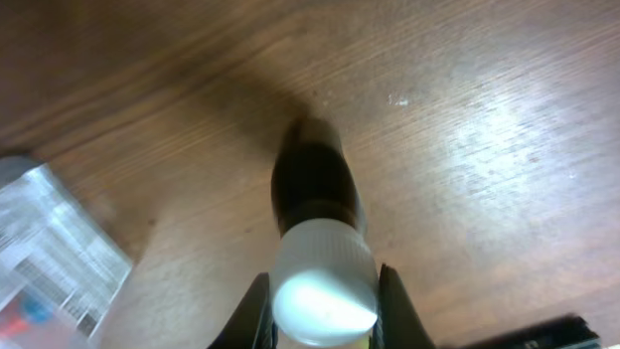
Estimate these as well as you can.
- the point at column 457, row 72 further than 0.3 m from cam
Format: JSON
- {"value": false}
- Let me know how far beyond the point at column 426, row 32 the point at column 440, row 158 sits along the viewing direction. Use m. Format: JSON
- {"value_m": 0.037}
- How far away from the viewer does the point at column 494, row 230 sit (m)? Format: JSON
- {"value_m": 0.239}
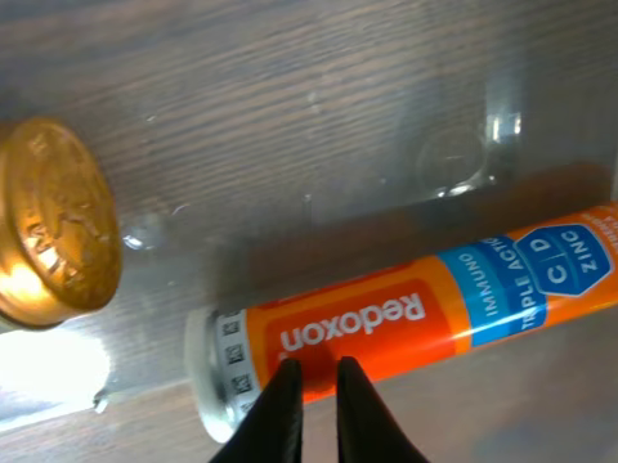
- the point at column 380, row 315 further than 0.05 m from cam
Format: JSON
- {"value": true}
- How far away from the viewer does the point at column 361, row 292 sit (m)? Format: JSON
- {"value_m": 0.101}
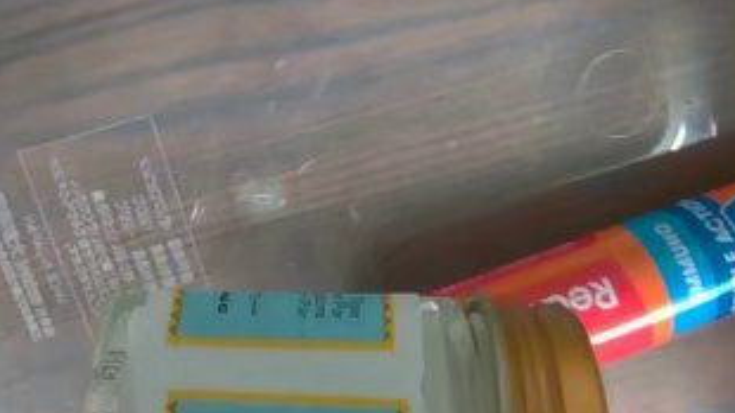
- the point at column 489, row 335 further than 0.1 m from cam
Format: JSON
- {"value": false}
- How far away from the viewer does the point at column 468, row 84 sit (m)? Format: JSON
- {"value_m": 0.177}
